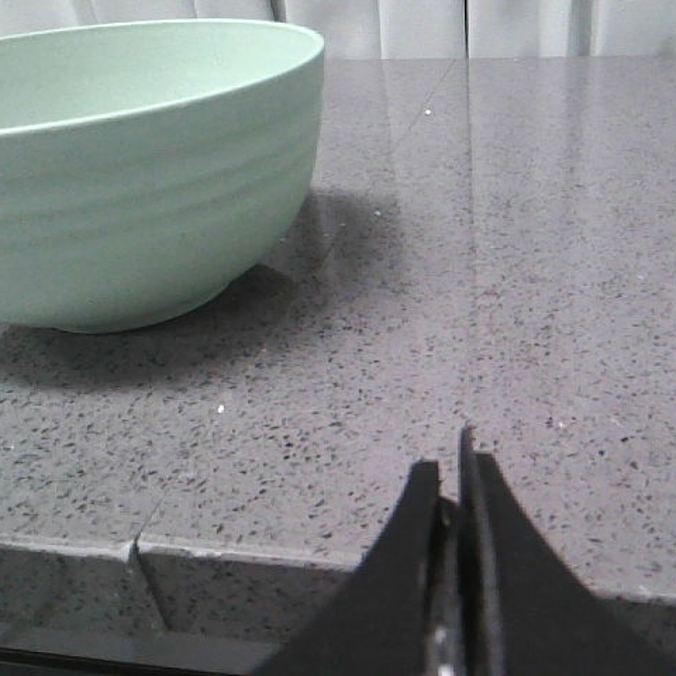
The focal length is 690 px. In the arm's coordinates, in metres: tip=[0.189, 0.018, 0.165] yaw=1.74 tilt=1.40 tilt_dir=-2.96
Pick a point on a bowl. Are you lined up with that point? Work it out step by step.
Bowl: at (137, 185)
Going straight down, the gripper lands: below the image
Offset right in the image ~ -0.095 m
Offset up in the image ~ 0.120 m
Image right, in the arm's axes = (cos(yaw), sin(yaw)) = (cos(1.74), sin(1.74)) = (-0.168, 0.986)
Image up, in the arm's axes = (-sin(yaw), cos(yaw)) = (-0.986, -0.168)
Move = offset right * image right + offset up * image up = -0.095 * (-0.168, 0.986) + 0.120 * (-0.986, -0.168) = (-0.102, -0.114) m
Goal = tip + move = (0.189, 0.018) + (-0.102, -0.114) = (0.087, -0.096) m
Distance to move = sqrt((-0.102)**2 + (-0.114)**2) = 0.153 m
Lined up (within 0.02 m)? 0.153 >= 0.02, so no
